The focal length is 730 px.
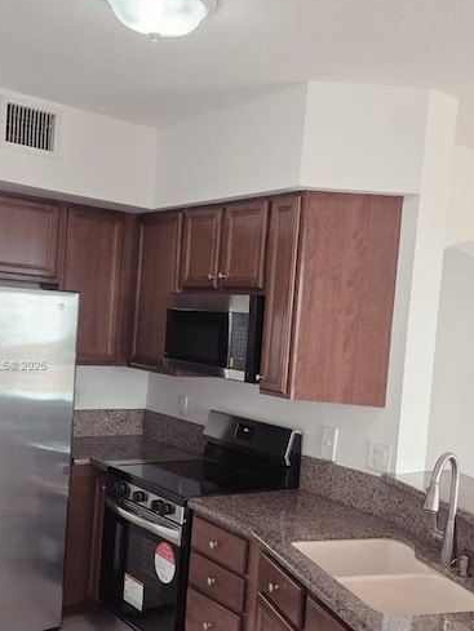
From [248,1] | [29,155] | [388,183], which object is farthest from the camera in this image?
[29,155]

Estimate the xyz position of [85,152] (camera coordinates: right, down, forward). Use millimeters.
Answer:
(-729, -786, 3698)

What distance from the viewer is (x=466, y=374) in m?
4.74

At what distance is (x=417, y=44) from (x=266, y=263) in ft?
3.51

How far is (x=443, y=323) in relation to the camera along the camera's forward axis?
15.7 ft

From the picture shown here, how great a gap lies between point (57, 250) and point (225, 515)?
1.77 meters

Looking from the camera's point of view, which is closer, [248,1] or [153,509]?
[248,1]

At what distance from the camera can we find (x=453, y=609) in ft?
7.14

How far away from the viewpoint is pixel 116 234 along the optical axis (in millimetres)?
4059

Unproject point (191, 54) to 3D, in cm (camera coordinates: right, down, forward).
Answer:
(-16, -94, 273)

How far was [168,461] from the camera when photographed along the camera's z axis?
3698mm

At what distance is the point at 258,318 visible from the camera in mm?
3100

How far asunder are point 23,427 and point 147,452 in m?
0.82

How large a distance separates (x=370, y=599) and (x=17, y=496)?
1770mm

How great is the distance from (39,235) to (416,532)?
2.35 metres

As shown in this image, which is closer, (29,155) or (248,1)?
(248,1)

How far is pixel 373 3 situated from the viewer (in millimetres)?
2155

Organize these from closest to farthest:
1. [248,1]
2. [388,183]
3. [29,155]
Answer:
[248,1] → [388,183] → [29,155]

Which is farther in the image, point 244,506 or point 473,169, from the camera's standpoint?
point 473,169

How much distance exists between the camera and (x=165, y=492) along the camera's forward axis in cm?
307

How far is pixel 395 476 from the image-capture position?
2.84 metres

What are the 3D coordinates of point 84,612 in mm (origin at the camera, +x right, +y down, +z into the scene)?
(-791, 1548, 3783)

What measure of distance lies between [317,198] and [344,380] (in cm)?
74
